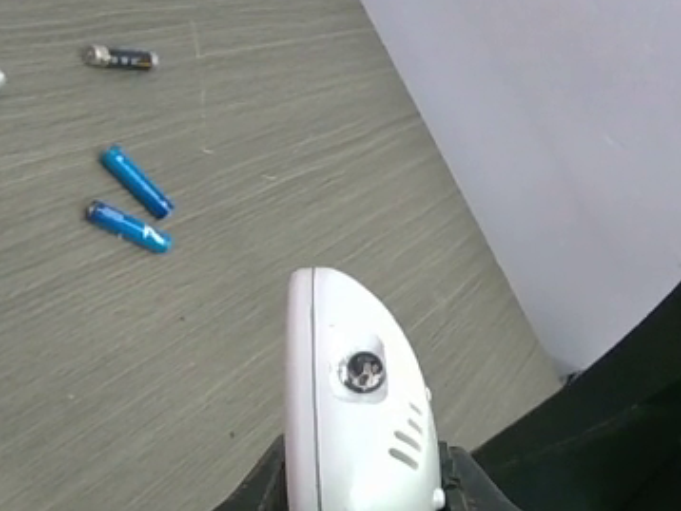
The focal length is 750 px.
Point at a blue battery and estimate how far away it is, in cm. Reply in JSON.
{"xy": [115, 162], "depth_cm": 37.4}
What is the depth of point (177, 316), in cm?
38.4
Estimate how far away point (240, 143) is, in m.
0.466
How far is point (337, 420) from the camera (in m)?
0.093
